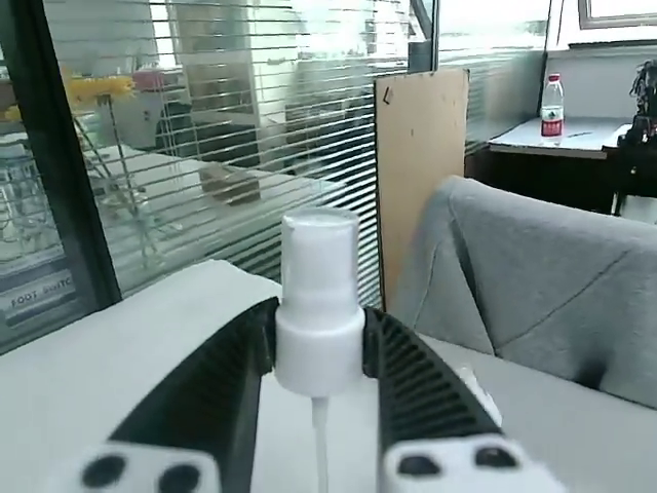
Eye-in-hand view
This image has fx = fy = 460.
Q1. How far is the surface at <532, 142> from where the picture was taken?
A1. About 1.524 m from the camera.

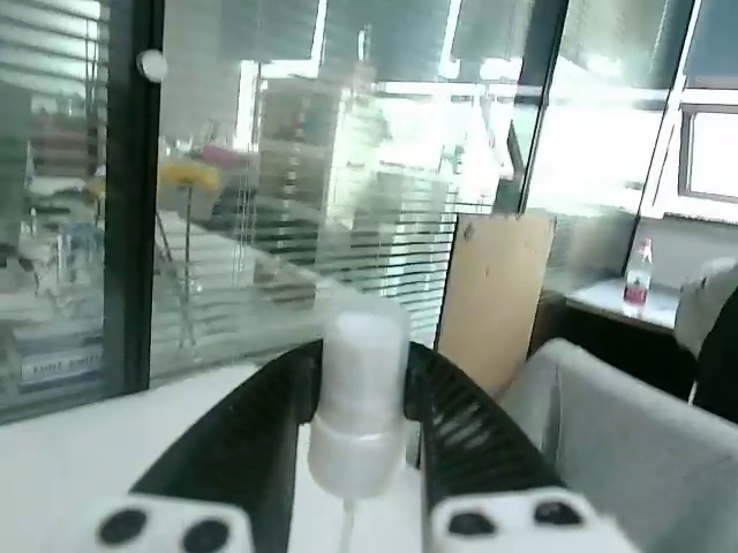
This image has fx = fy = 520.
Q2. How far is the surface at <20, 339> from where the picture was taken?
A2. About 0.601 m from the camera.

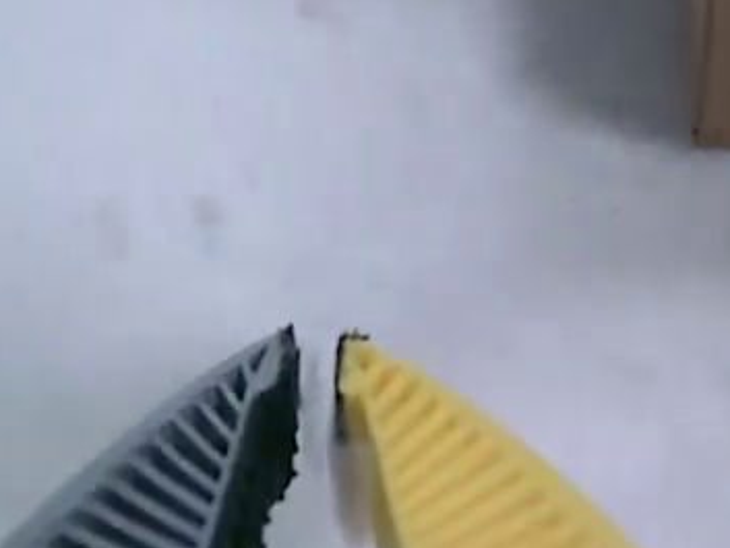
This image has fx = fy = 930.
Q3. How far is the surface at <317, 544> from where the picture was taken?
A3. About 0.170 m from the camera.

